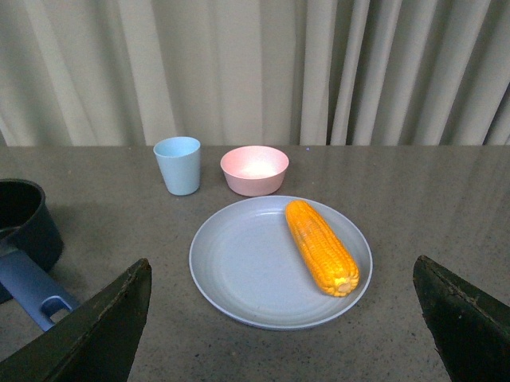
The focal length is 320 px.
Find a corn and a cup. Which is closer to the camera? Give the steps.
Corn: pixel (331, 266), depth ≈ 34.7 cm
Cup: pixel (179, 182), depth ≈ 52.9 cm
Depths: 34.7 < 52.9
Answer: corn
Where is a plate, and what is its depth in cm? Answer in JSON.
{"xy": [249, 270], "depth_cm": 39.8}
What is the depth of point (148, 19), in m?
0.56
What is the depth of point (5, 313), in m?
0.35
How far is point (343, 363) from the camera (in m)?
0.30
